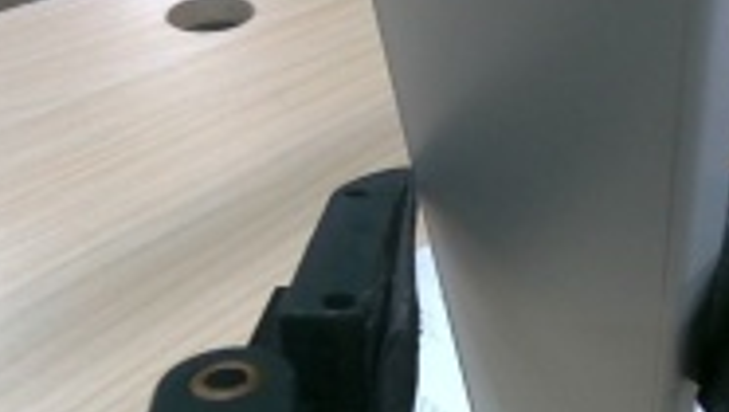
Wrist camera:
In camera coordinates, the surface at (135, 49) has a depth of 47.6 centimetres.
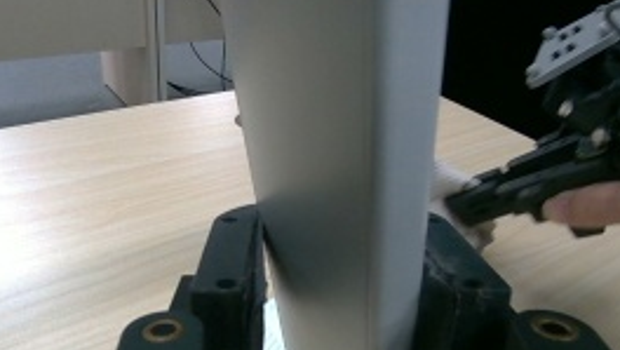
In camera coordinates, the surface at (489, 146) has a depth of 54.1 centimetres.
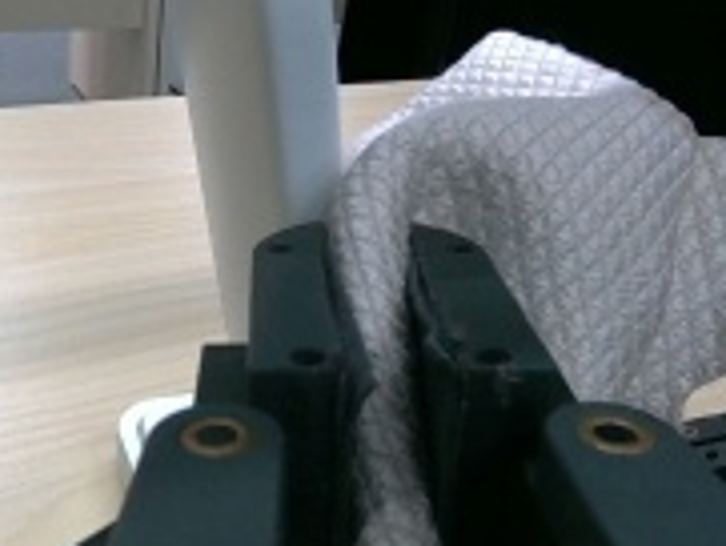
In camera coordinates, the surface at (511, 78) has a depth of 14.4 centimetres.
